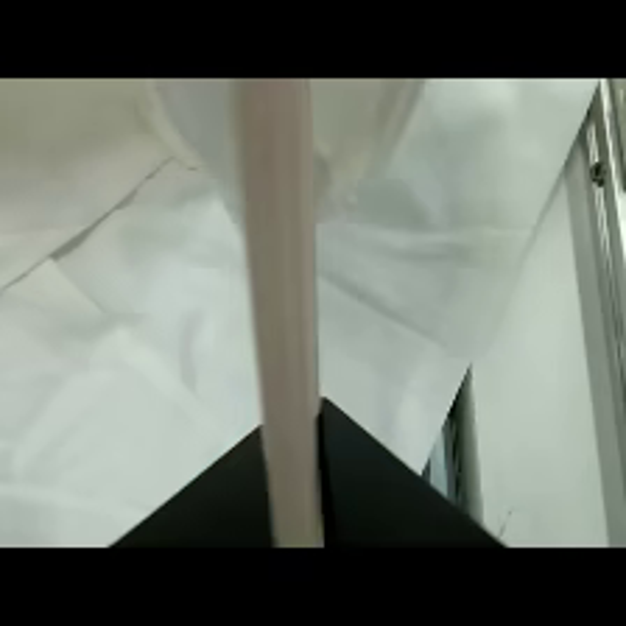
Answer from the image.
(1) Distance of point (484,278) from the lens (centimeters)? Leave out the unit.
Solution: 30.4
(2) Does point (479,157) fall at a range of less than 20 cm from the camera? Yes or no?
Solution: no
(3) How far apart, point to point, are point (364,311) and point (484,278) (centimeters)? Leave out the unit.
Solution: 6.1
